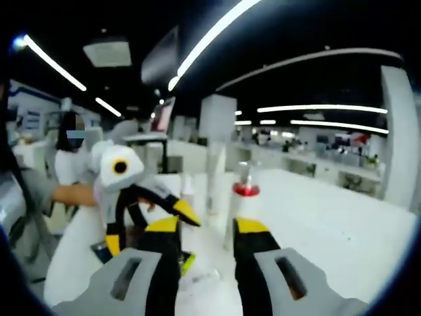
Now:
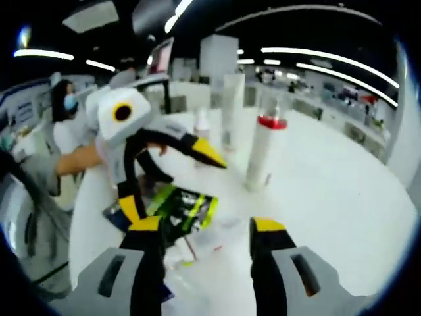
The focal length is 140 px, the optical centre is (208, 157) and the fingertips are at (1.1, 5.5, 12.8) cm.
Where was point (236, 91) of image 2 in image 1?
[218, 160]
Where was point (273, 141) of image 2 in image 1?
[245, 206]
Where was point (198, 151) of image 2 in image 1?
[178, 210]
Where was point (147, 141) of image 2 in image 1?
[138, 196]
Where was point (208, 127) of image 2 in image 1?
[192, 192]
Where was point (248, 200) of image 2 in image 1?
[225, 258]
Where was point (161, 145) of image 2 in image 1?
[150, 202]
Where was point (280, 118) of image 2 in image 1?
[252, 186]
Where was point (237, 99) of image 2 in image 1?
[219, 168]
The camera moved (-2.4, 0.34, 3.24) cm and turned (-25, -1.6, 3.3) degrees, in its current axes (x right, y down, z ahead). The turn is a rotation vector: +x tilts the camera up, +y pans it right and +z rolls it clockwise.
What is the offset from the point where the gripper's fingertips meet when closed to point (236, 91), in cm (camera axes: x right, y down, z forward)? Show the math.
Match in image 1: (218, 160)
Lens distortion: too large to triangulate
Estimated depth ≈ 21.4 cm
Right of the camera ≈ 4.7 cm
Down from the camera ≈ -11.2 cm
Offset = (right, down, depth) - fingertips = (4.7, -11.2, 21.4) - (1.1, 5.5, 12.8) = (3.6, -16.7, 8.6) cm
Between the fingers? no
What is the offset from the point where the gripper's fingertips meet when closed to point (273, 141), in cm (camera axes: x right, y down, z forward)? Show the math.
Match in image 1: (245, 206)
Lens distortion: too large to triangulate
Estimated depth ≈ 17.2 cm
Right of the camera ≈ 8.7 cm
Down from the camera ≈ -2.2 cm
Offset = (right, down, depth) - fingertips = (8.7, -2.2, 17.2) - (1.1, 5.5, 12.8) = (7.6, -7.7, 4.4) cm
Between the fingers? no
